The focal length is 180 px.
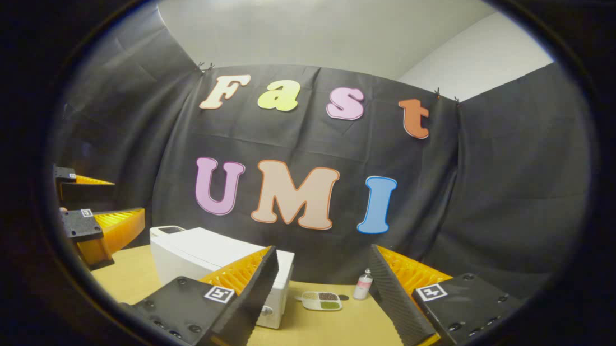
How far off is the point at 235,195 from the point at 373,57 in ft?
7.442

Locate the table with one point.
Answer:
(334, 331)

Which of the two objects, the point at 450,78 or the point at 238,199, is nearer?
the point at 238,199

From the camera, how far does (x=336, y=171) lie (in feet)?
2.598

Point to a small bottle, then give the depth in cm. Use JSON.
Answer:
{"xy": [363, 284], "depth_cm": 57.9}

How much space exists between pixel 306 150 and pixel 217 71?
0.987 m

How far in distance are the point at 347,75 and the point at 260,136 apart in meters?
0.662

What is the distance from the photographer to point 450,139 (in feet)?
2.372

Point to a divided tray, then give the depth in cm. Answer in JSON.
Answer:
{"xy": [322, 300], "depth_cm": 55.0}

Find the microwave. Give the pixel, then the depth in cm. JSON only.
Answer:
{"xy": [205, 253], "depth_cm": 41.7}

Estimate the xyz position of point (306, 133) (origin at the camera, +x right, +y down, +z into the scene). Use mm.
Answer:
(-10, -214, 834)

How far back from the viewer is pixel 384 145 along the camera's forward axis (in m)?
0.792

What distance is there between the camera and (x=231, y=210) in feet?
2.560

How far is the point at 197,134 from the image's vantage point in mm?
845

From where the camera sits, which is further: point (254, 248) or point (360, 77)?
point (360, 77)

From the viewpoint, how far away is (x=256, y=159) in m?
0.818

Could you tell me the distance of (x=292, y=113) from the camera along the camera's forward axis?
859 mm

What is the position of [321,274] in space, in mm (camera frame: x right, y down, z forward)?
(54, 549, 724)

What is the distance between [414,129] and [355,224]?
623 millimetres

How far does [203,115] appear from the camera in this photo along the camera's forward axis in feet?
2.844

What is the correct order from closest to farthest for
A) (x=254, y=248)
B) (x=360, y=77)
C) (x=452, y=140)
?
(x=254, y=248) → (x=452, y=140) → (x=360, y=77)
